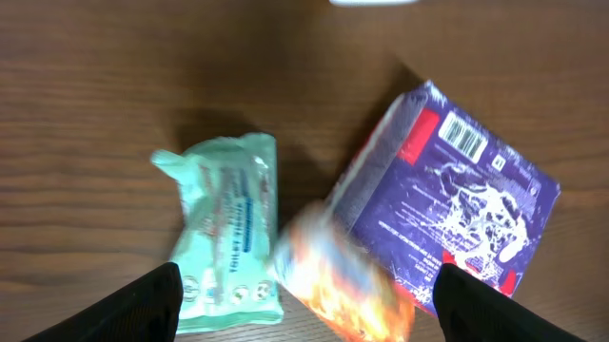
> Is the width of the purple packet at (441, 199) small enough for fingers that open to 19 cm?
yep
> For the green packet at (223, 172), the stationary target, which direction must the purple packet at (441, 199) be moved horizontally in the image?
left
